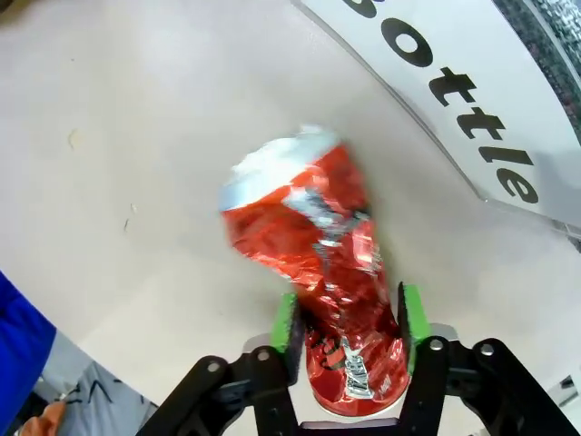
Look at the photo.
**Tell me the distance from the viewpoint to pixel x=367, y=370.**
125 millimeters

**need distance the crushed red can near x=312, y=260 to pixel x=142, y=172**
100 millimeters

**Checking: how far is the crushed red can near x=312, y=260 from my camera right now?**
111 millimeters

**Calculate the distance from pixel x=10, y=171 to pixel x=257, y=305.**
193 millimeters

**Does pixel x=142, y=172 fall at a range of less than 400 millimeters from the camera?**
Yes

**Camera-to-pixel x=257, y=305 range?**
181 millimeters

